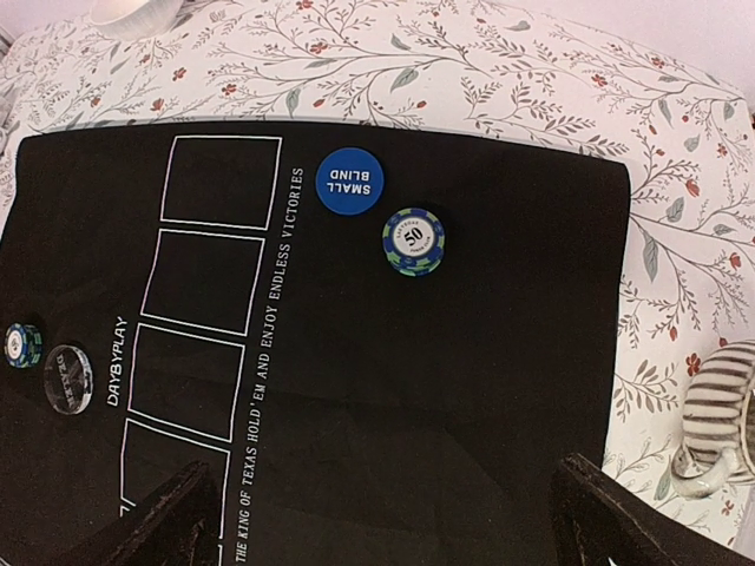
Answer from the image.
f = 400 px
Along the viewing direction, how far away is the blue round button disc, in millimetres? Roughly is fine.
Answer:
275mm
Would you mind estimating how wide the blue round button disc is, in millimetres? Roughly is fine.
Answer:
48mm
